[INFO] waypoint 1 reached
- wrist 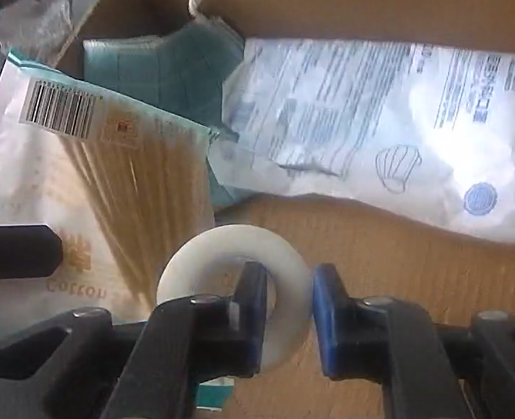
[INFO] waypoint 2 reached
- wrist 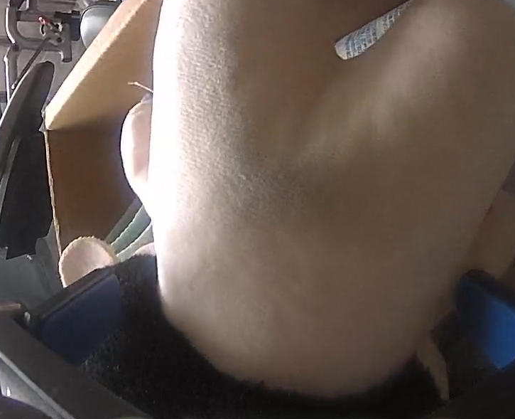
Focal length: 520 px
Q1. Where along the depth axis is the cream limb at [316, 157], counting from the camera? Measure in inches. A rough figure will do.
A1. 4 inches

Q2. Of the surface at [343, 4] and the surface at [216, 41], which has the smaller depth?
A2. the surface at [216, 41]

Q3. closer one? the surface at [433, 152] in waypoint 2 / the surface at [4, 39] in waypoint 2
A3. the surface at [433, 152] in waypoint 2

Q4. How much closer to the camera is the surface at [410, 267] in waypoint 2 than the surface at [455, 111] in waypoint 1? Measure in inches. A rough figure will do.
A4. 8 inches

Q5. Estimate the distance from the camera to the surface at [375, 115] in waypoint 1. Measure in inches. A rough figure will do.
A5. 13 inches

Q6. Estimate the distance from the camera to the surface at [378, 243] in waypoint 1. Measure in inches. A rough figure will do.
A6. 12 inches

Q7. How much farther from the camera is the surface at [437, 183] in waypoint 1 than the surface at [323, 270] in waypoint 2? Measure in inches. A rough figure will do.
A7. 7 inches

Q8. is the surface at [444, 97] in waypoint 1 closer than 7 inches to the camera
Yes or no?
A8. no

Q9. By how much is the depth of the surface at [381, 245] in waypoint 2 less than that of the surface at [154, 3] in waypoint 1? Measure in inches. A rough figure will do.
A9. 11 inches

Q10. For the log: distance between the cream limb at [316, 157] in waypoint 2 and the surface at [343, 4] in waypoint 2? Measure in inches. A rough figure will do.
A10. 4 inches

